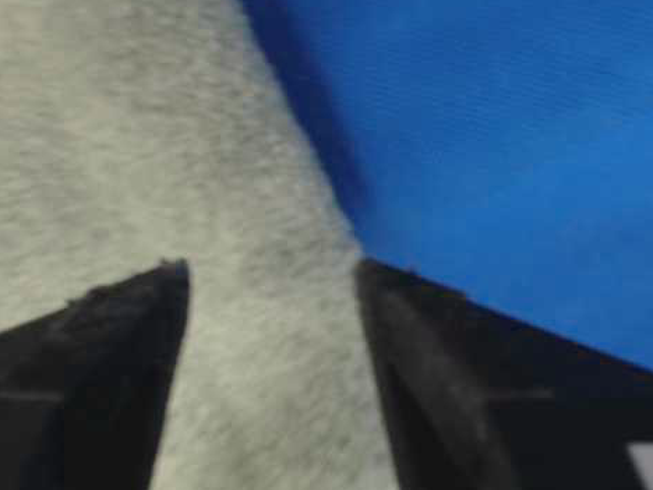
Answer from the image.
<question>The towel at (10, 105) and the spot at (23, 476): which one is nearer to the camera?</question>
<answer>The spot at (23, 476).</answer>
<question>The blue table cloth at (511, 78) and the spot at (514, 408): which one is nearer to the camera?</question>
<answer>The spot at (514, 408).</answer>
<question>The spot at (523, 268) and the spot at (636, 387): which one is nearer to the camera?</question>
<answer>The spot at (636, 387).</answer>
<question>The spot at (222, 32) and the spot at (614, 412): which one is nearer to the camera?</question>
<answer>The spot at (614, 412).</answer>
